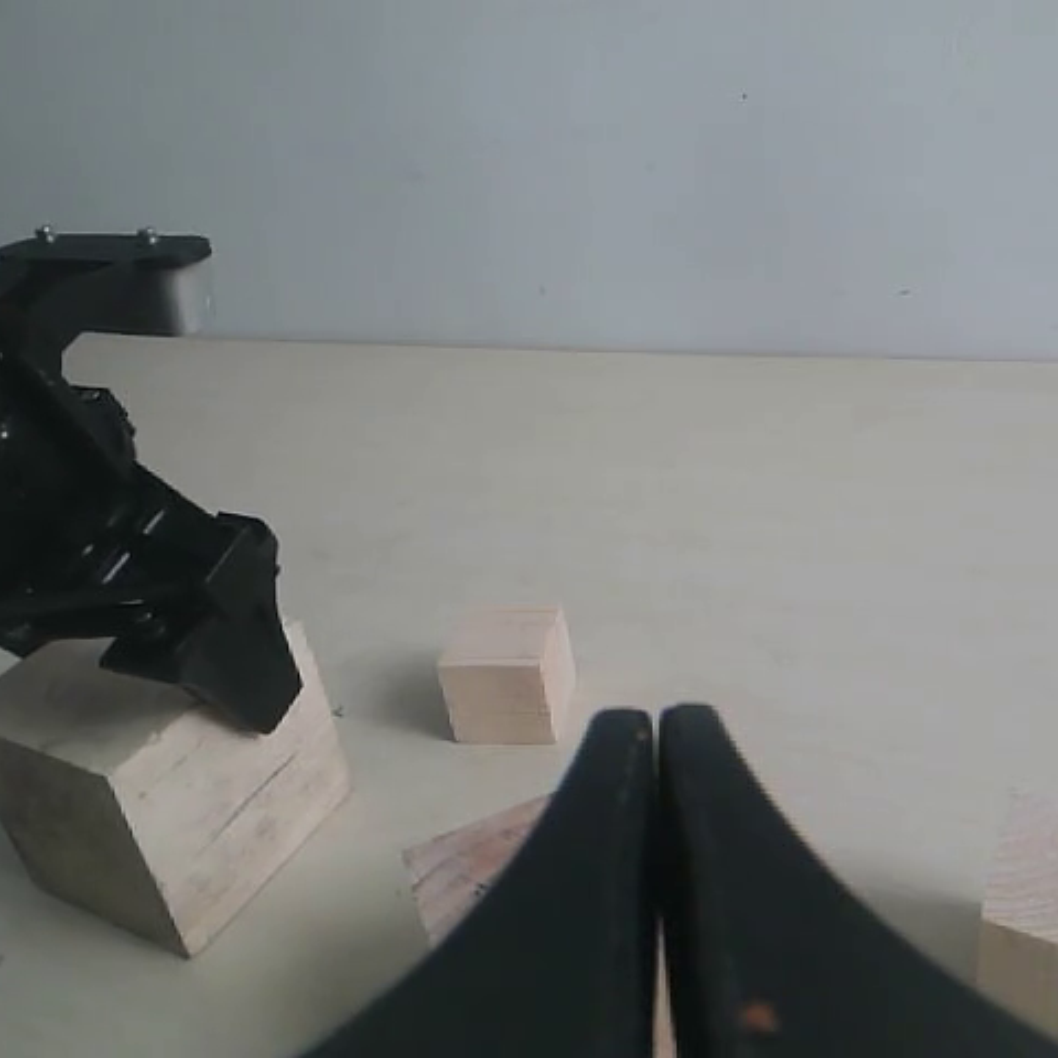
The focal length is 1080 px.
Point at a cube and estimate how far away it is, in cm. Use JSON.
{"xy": [505, 671], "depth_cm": 39.8}
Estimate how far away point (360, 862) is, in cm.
37.4
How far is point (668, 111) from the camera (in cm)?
66.8
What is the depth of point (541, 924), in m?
0.076
